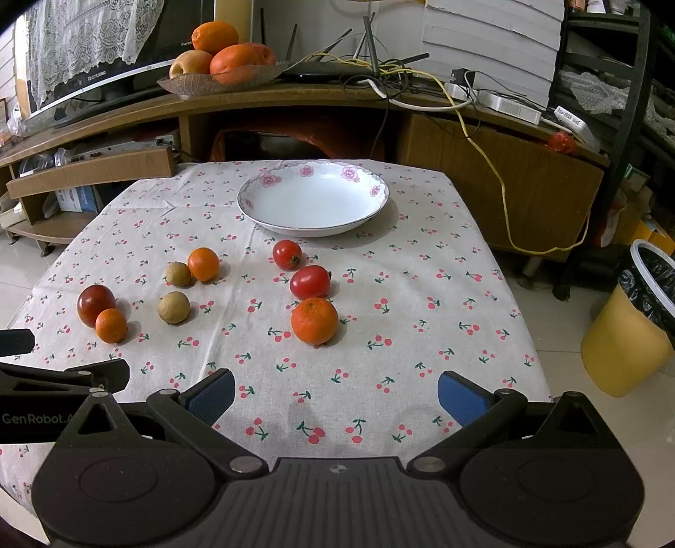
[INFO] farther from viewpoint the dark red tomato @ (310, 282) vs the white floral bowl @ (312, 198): white floral bowl
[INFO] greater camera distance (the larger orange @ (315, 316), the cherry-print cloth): cherry-print cloth
